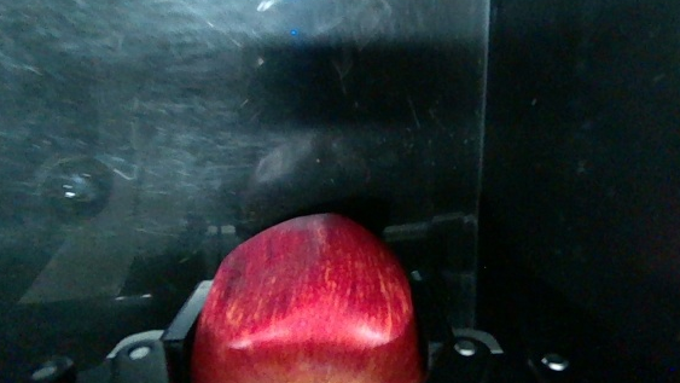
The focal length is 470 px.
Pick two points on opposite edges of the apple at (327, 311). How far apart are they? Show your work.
Real size ≈ 5.7 cm
Endpoints: (202, 311), (413, 311)
Size in pixels = 413 - 202 = 211 px
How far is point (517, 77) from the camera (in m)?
0.15
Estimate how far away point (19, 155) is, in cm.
16.3
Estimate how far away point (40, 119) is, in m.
0.16
